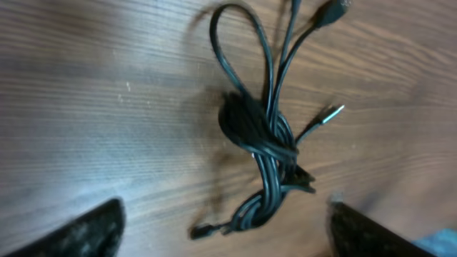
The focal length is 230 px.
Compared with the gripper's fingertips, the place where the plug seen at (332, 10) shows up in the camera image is higher.
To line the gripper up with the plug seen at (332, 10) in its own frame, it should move 91mm right and 77mm up.
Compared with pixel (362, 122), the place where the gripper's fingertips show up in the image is lower.
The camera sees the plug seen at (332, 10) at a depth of 202mm.
